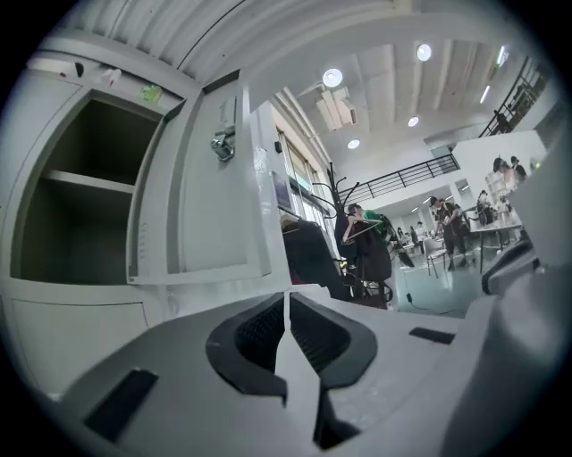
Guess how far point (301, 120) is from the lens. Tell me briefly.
From the lens, point (301, 120) is about 340cm away.
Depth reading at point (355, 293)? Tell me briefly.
Looking through the camera, point (355, 293) is about 78cm away.
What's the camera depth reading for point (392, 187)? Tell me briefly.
Along the camera's viewing axis, point (392, 187) is 439cm out.
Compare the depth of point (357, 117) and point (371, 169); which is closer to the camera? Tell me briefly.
Between point (357, 117) and point (371, 169), the lens is nearest to point (357, 117).
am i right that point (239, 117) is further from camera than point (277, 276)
no
